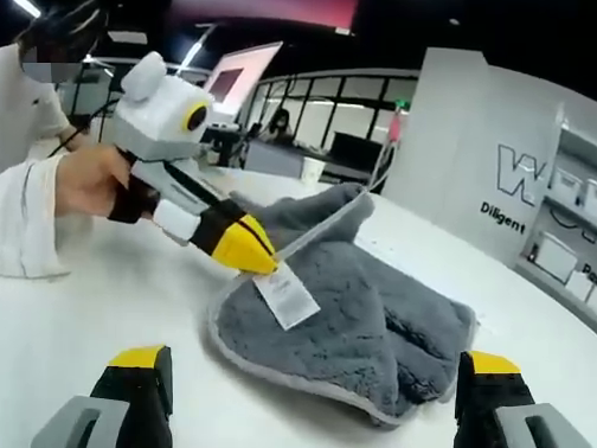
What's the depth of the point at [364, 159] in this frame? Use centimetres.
About 340.1 cm.
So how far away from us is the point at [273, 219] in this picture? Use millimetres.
About 287 mm.
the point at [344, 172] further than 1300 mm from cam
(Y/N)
Y.
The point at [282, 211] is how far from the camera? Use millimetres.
About 290 mm.
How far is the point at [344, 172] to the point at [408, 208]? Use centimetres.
About 82.6 cm.
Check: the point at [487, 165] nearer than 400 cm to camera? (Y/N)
Y.
